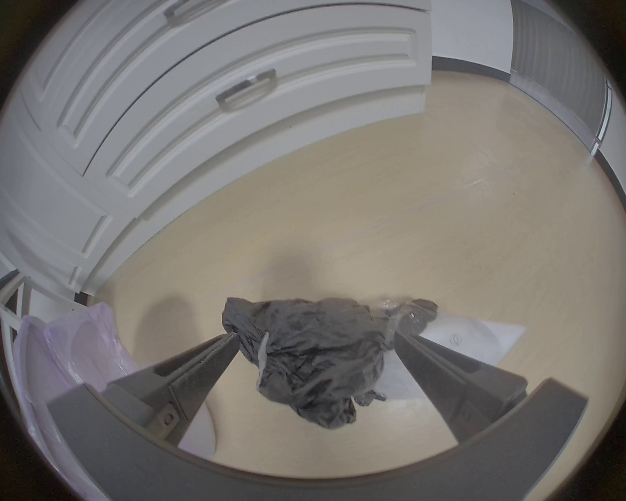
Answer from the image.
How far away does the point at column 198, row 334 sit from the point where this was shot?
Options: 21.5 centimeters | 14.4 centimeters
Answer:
21.5 centimeters
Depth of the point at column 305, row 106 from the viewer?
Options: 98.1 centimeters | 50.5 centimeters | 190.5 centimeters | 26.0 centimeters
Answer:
26.0 centimeters
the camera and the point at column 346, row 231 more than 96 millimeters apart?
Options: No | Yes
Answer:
Yes
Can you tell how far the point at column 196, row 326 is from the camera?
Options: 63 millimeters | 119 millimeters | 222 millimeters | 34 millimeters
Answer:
222 millimeters
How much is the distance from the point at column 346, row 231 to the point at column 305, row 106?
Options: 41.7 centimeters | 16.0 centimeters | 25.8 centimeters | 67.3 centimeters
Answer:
25.8 centimeters
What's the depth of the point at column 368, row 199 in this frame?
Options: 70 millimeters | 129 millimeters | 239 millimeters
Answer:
239 millimeters
